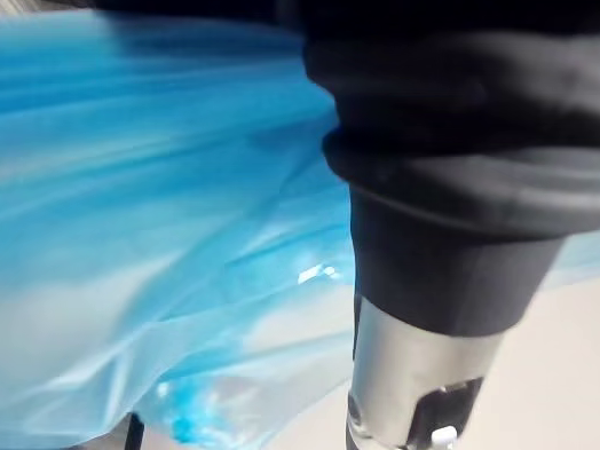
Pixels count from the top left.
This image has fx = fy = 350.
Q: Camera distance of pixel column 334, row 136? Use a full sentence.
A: From the look of it, pixel column 334, row 136 is 79 mm from the camera.
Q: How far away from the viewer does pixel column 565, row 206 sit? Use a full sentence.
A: Pixel column 565, row 206 lies at roughly 70 mm from the camera.
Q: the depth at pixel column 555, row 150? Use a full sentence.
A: Relative to the camera, pixel column 555, row 150 sits at a depth of 71 mm.
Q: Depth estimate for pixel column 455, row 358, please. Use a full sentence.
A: From where the picture was taken, pixel column 455, row 358 is about 87 mm away.
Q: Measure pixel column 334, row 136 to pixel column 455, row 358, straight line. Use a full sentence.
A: The distance from pixel column 334, row 136 to pixel column 455, row 358 is 64 mm.
